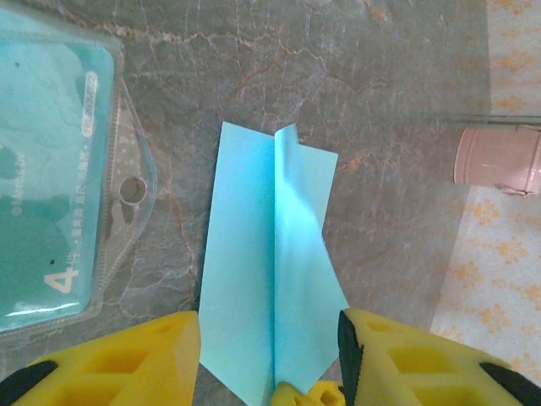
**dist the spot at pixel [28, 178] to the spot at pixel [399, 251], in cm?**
About 36.5 cm apart.

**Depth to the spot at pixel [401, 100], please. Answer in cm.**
About 28.9 cm from the camera.

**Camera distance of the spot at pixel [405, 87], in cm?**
Maybe 29.0 cm.

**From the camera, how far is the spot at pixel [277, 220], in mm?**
Estimated at 169 mm.

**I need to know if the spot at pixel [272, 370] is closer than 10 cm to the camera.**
nope

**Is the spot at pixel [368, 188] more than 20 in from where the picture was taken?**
nope

